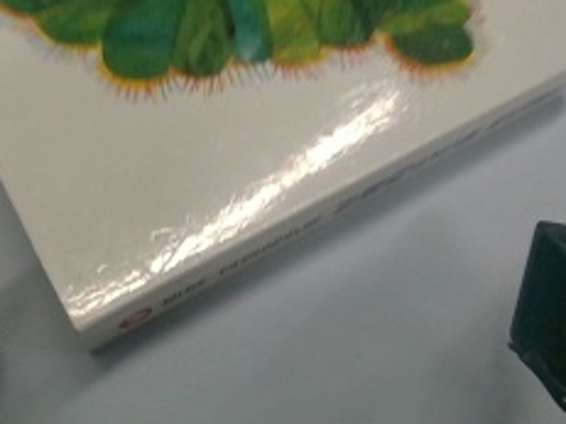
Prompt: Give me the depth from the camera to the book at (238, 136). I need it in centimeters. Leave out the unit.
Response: 10.2

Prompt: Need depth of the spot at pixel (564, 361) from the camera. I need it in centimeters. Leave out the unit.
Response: 8.0

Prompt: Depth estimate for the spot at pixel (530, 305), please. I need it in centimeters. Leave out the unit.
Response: 8.6

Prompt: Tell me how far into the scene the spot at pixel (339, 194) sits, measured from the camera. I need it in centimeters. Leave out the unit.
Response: 10.3

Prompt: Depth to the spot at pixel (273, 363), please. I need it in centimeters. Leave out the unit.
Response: 10.0

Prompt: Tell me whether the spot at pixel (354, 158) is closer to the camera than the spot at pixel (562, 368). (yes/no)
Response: no

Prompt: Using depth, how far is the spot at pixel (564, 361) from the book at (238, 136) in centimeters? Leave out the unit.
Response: 6.4

